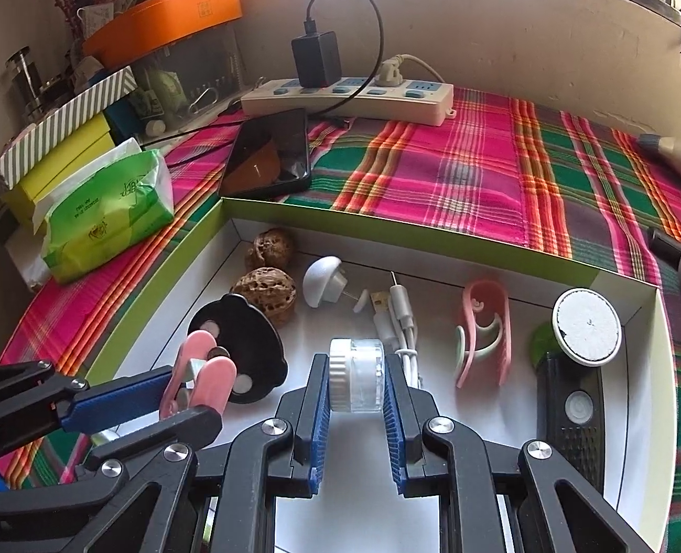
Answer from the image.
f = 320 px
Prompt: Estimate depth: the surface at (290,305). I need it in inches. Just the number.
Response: 5.7

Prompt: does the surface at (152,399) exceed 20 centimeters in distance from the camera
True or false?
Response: false

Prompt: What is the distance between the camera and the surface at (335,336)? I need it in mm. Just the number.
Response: 147

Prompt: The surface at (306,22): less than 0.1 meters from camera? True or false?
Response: false

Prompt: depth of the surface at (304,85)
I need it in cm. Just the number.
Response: 32.7

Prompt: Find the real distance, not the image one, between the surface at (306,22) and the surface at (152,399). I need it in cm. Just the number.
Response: 38.0

